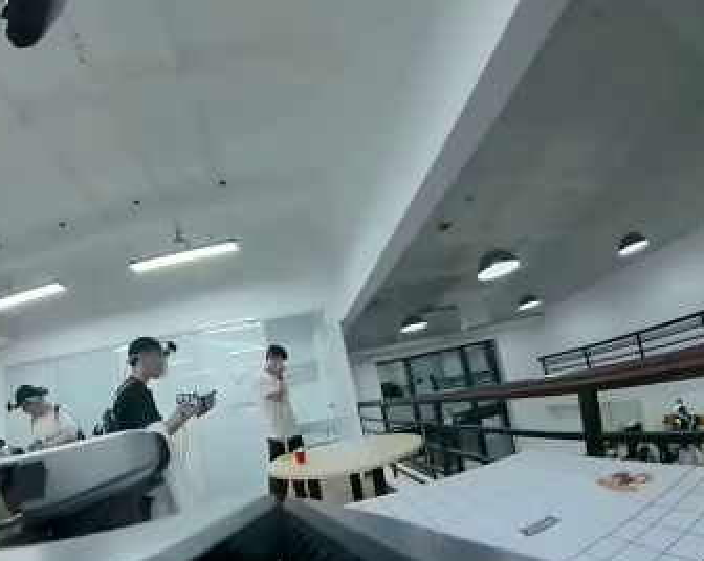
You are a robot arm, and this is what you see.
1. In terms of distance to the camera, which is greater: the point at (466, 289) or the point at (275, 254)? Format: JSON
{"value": "point at (466, 289)"}
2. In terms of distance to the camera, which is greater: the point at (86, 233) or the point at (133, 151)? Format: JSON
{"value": "point at (86, 233)"}
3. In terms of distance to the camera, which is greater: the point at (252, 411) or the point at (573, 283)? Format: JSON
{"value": "point at (573, 283)"}
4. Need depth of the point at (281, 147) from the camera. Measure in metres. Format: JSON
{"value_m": 3.33}
